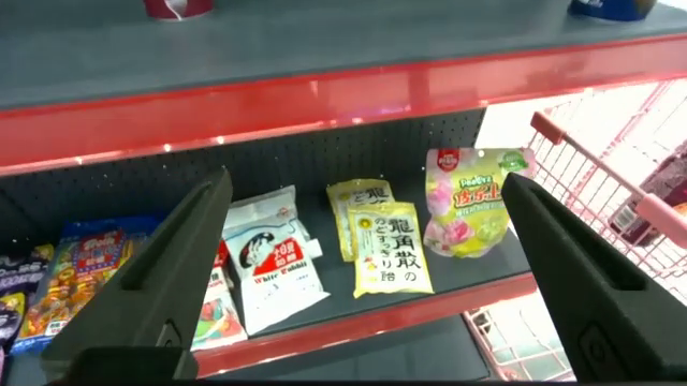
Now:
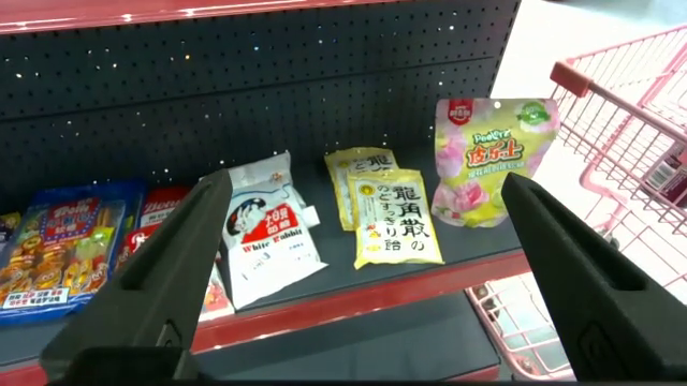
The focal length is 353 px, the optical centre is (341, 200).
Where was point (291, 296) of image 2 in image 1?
[297, 323]
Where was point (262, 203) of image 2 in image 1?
[271, 237]
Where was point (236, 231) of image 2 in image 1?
[248, 264]
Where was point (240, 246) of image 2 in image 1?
[252, 278]
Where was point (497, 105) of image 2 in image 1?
[481, 154]
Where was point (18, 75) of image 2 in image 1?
hidden
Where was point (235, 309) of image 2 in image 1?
[248, 335]
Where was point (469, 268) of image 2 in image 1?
[458, 296]
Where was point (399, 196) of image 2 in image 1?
[394, 229]
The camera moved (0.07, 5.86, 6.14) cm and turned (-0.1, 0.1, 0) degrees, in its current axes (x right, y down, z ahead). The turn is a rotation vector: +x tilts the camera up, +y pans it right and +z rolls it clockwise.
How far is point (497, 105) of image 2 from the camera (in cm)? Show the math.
In image 1: (481, 154)
Lens distortion: small
With the camera's turn undone = (481, 154) rotated by (0.1, -0.1, 0) degrees = (480, 153)
Disparity in y = 153 - 105 = 48 px
Pixels from centre = 153 - 200 = -47 px
Depth = (focal length × move down - pixels from centre × move ahead) / disparity = (353 × 5.86 - (-47) × 6.14) / 48 = (2068.58 - (-288.58)) / 48 = 2357.16 / 48 = 49.1 cm
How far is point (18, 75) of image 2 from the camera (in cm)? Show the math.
In image 1: hidden, so can't triangulate
Depth ≈ 47.0 cm
